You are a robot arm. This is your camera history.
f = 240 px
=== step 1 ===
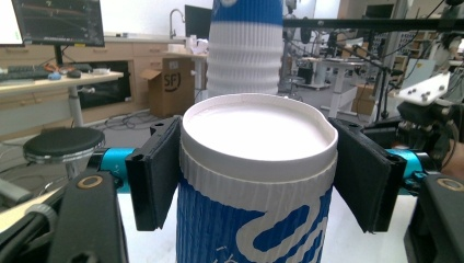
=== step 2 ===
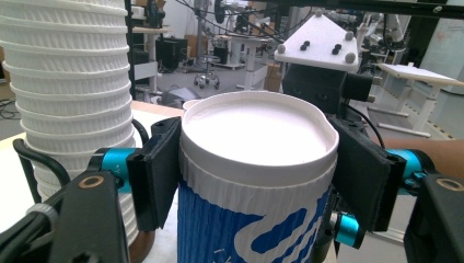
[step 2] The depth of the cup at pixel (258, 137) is 8.8 cm.
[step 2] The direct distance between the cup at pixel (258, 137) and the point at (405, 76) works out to 310.2 cm.
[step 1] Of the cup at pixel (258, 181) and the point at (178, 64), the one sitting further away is the point at (178, 64).
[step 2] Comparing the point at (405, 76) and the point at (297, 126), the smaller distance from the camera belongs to the point at (297, 126).
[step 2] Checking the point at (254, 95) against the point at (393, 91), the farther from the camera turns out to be the point at (393, 91).
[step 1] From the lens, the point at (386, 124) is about 37.2 cm away.
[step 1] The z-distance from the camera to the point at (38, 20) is 141.3 cm.
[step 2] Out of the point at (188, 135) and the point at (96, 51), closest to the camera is the point at (188, 135).
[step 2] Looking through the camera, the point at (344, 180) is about 8.7 cm away.
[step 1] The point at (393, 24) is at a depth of 92.6 cm.
